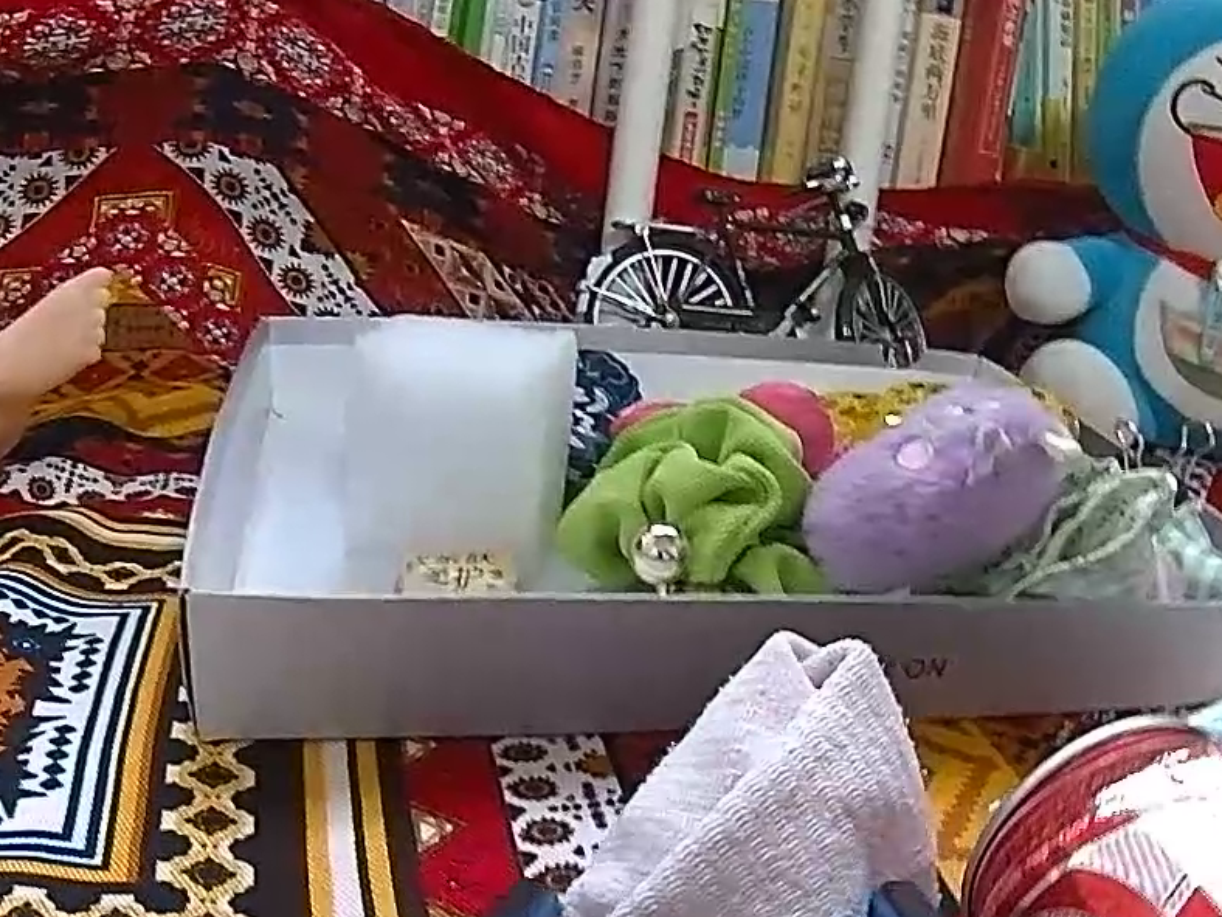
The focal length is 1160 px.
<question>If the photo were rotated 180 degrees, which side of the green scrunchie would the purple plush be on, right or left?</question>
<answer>left</answer>
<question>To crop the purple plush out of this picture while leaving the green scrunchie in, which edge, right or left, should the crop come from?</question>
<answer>right</answer>
